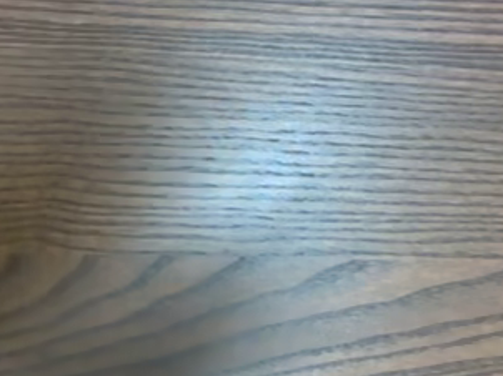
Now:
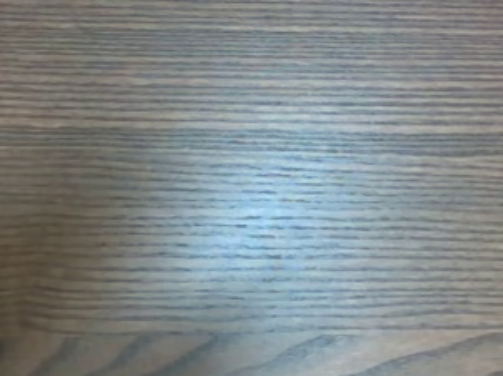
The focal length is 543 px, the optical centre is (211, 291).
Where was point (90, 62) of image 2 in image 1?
out of view
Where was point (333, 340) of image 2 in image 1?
[365, 265]
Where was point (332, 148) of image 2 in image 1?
[374, 57]
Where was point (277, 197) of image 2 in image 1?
[313, 109]
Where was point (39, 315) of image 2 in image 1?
[57, 230]
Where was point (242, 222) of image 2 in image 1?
[274, 136]
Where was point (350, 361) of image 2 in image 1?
[382, 289]
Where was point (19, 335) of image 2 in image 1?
[36, 250]
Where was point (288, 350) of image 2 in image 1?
[318, 274]
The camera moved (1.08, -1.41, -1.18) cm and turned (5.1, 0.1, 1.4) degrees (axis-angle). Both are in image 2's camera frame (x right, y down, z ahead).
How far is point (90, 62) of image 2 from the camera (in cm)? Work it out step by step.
Match in image 1: out of view, so can't triangulate
Depth by eye ≈ 23.0 cm
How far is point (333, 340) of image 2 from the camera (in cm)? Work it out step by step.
Match in image 1: (365, 265)
Lens distortion: small
With the camera's turn undone = (365, 265) rotated by (-5.1, -0.1, -1.4) degrees = (364, 310)
Disparity in x = 364 - 333 = 31 px
Pixels from centre = 364 - 211 = 153 px
Depth = (focal length × move right - pixels from centre × move ahead) / disparity = (543 × 1.08 - 153 × (-1.18)) / 31 = (586.44 - (-180.54)) / 31 = 766.98 / 31 = 24.7 cm
